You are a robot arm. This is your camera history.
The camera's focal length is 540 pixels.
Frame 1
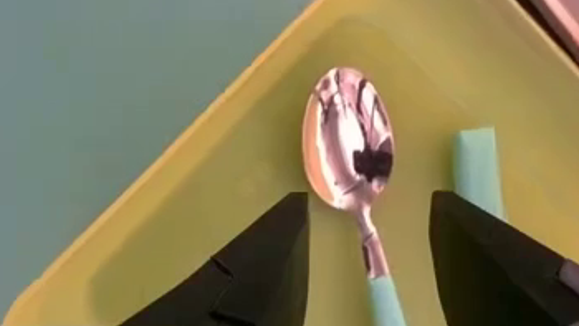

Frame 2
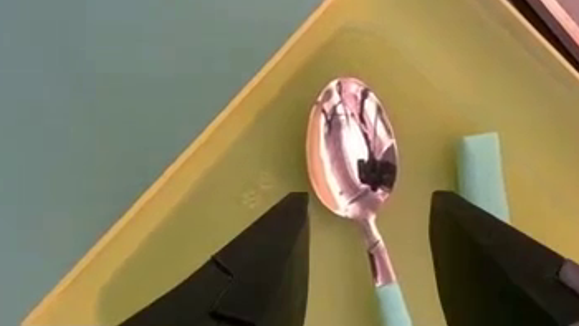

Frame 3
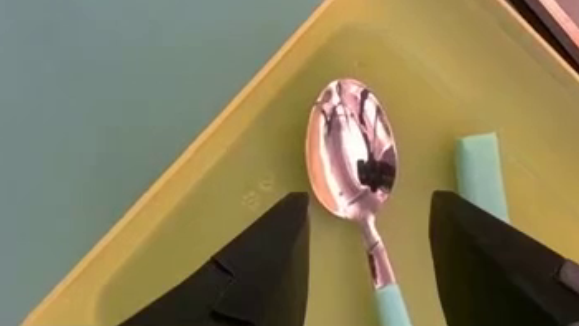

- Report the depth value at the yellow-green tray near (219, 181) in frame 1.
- Roughly 213 millimeters
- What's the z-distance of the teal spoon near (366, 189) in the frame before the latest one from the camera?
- Roughly 194 millimeters
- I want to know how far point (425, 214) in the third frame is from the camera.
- Roughly 230 millimeters
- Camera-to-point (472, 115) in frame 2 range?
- Roughly 230 millimeters
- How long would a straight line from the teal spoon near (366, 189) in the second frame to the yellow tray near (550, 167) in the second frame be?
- Roughly 97 millimeters
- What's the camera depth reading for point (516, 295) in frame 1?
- Roughly 69 millimeters
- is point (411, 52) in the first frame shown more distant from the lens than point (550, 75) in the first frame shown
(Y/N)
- Y
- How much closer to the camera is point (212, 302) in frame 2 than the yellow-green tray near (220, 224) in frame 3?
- 150 millimeters
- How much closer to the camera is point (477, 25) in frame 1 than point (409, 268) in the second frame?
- 34 millimeters
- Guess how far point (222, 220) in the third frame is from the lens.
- Roughly 215 millimeters
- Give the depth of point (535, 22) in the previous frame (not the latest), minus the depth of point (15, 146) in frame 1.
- 32 millimeters
